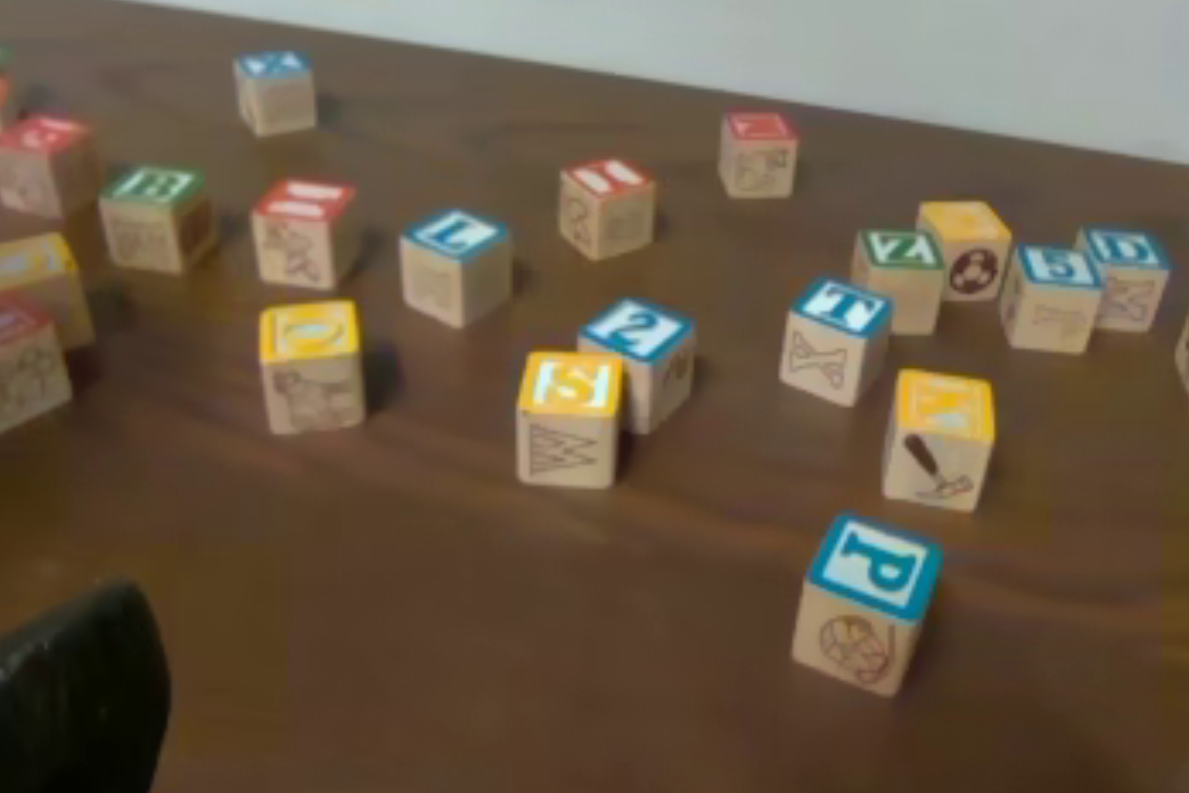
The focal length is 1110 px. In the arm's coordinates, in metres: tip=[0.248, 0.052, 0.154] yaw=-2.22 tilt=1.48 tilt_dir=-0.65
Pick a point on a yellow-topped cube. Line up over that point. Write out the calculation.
Yellow-topped cube: at (309, 333)
Where the gripper would land: below the picture
Error right in the picture ≈ -0.125 m
Error up in the picture ≈ 0.233 m
Picture right, in the arm's axes = (cos(yaw), sin(yaw)) = (cos(-2.22), sin(-2.22)) = (-0.605, -0.797)
Picture up, in the arm's axes = (-sin(yaw), cos(yaw)) = (0.797, -0.605)
Move = error right * picture right + error up * picture up = -0.125 * (-0.605, -0.797) + 0.233 * (0.797, -0.605) = (0.261, -0.041) m
Goal = tip + move = (0.248, 0.052) + (0.261, -0.041) = (0.509, 0.011) m
Distance to move = sqrt(0.261^2 + (-0.041)^2) = 0.264 m
Lined up before the move (within 0.02 m)? 0.264 >= 0.02, so no
